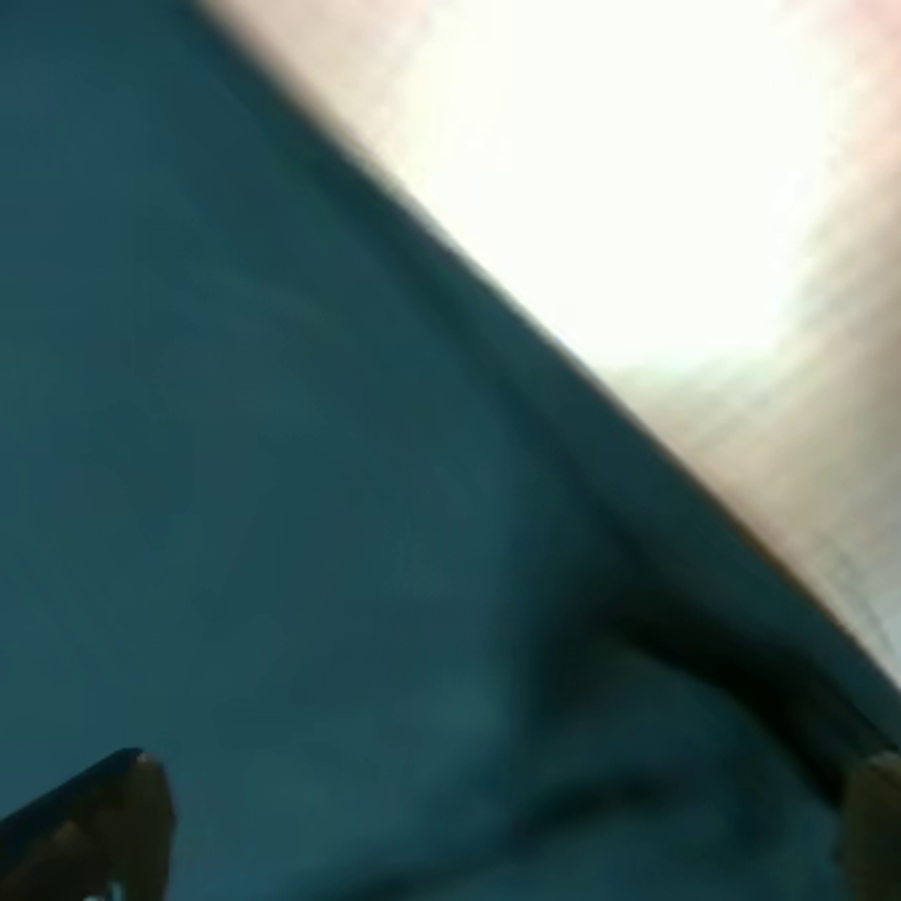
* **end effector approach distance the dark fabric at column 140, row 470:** 4.3 inches
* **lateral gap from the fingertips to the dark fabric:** Left 3.3 inches
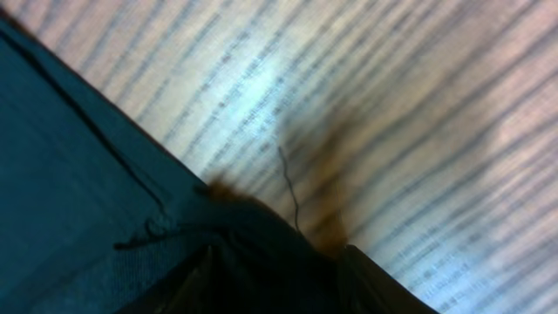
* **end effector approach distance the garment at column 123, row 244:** 0.6 inches
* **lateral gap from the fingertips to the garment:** Left 2.4 inches
